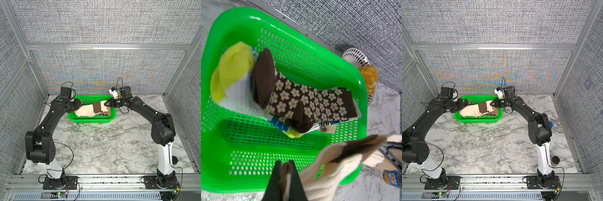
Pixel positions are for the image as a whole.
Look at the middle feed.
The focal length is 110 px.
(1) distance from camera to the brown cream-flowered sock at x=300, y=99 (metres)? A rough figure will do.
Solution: 0.24 m
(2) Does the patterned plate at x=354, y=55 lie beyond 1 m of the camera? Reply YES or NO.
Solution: NO
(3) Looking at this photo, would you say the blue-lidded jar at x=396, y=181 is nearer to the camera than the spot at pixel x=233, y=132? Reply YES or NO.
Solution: NO
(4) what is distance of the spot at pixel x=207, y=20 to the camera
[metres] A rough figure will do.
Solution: 0.21 m
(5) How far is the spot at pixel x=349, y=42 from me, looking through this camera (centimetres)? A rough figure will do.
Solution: 45 cm
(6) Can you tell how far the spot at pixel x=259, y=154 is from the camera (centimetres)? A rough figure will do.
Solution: 23 cm
